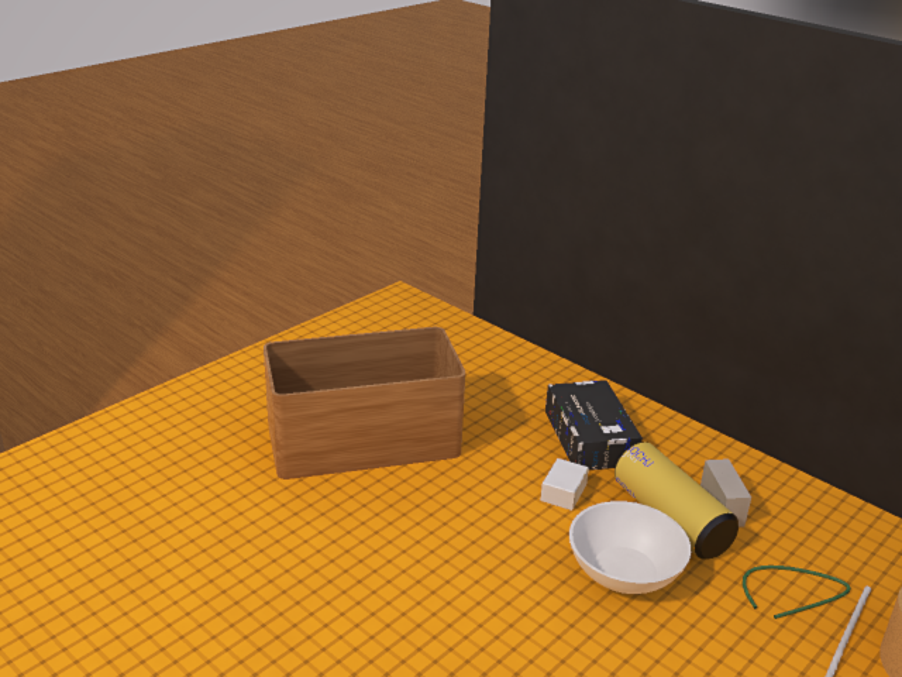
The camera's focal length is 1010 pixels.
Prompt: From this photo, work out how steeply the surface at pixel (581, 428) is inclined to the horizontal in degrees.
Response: 1

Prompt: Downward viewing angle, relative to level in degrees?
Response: 30

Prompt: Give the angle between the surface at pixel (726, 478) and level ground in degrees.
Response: 1

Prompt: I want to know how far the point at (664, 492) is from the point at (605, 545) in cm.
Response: 7.8

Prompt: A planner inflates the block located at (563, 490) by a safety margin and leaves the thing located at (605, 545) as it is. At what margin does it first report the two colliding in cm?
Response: 4.1

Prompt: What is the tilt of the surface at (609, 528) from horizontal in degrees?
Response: 52

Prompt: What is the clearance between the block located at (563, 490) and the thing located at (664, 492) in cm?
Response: 2.7

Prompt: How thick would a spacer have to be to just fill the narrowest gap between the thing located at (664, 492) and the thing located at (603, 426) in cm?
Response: 1.8

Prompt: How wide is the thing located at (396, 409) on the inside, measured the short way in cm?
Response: 10.1

